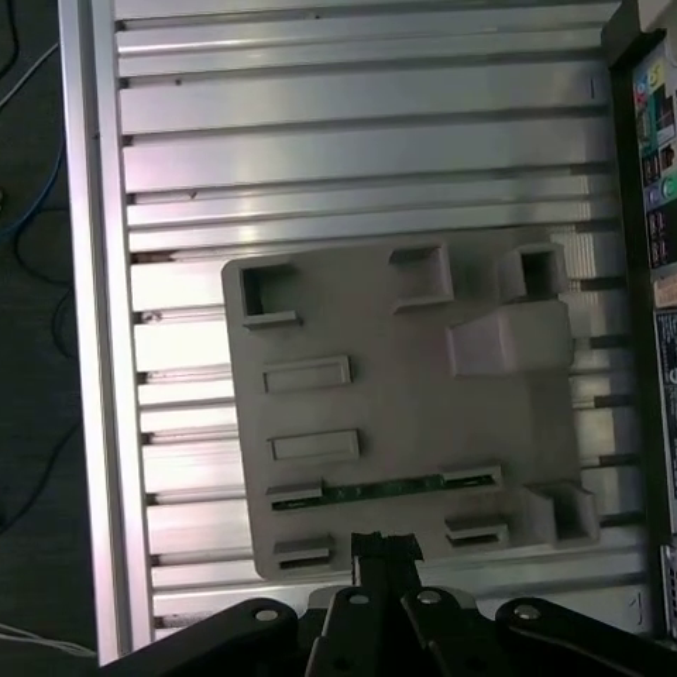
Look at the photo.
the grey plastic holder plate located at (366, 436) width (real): 8.5 inches
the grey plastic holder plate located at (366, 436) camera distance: 14.1 inches
